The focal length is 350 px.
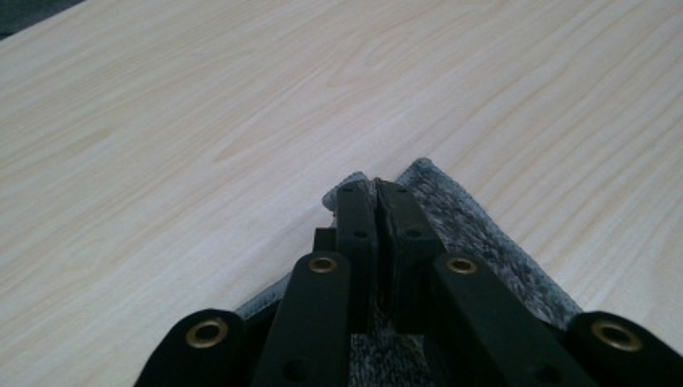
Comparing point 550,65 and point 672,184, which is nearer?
point 672,184

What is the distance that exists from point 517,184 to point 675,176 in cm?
7.4

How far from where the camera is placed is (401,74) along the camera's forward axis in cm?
19.8

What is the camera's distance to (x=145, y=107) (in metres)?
0.199

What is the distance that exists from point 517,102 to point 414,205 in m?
0.129

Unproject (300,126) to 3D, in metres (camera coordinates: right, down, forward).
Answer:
(-0.022, -0.036, 0.187)

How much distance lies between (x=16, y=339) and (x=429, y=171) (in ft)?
0.637

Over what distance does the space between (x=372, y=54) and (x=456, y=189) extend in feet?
0.328

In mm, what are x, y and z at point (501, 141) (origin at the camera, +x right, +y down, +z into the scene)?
(81, -27, 177)

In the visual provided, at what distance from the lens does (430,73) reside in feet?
0.648

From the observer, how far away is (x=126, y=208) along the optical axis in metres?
0.172

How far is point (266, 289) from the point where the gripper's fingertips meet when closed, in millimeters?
66

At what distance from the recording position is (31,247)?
16.6 cm

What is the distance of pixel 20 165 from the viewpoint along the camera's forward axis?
0.186 metres

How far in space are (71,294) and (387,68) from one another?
7.63 inches

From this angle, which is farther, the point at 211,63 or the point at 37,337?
the point at 211,63

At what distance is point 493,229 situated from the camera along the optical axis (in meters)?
0.144

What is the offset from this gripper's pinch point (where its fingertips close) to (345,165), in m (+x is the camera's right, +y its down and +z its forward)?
(-0.008, -0.022, 0.062)

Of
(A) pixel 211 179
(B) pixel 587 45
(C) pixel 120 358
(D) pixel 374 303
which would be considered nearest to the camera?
(D) pixel 374 303

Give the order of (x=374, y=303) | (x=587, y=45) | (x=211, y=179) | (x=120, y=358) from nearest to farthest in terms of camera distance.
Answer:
(x=374, y=303) → (x=120, y=358) → (x=211, y=179) → (x=587, y=45)

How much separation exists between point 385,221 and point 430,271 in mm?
20

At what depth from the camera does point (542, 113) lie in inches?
7.19

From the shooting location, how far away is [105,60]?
216mm

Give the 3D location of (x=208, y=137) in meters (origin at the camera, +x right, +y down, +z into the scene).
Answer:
(-0.071, -0.030, 0.187)

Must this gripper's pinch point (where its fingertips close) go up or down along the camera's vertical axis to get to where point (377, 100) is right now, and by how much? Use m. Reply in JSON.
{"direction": "up", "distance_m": 0.058}

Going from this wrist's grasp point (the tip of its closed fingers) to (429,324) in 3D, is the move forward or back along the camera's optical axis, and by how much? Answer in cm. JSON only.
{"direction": "back", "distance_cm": 3.6}

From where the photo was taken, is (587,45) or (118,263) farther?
(587,45)
